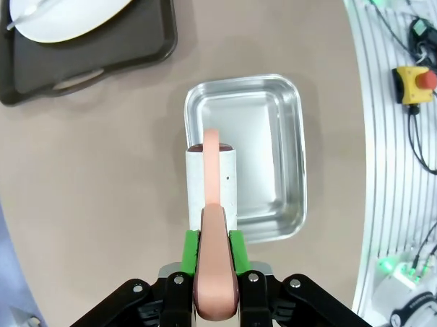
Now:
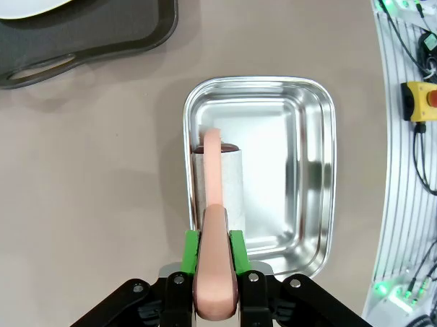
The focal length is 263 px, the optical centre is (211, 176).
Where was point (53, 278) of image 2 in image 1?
[89, 245]
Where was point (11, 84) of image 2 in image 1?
[56, 93]
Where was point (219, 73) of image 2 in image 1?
[213, 76]
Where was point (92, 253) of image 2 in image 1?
[122, 220]
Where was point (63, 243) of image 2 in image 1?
[98, 214]
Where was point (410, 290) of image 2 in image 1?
[414, 267]
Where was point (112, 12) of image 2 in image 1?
[128, 34]
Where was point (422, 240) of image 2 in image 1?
[425, 219]
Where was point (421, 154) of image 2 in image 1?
[416, 136]
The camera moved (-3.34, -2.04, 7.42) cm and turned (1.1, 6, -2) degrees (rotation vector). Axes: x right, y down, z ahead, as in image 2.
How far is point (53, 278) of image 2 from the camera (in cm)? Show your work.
Same point in image 1: (89, 245)
Lens distortion: too large to triangulate
Estimated depth ≈ 26.0 cm
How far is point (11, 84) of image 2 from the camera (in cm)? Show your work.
Same point in image 1: (56, 93)
Lens distortion: too large to triangulate
Estimated depth ≈ 19.0 cm
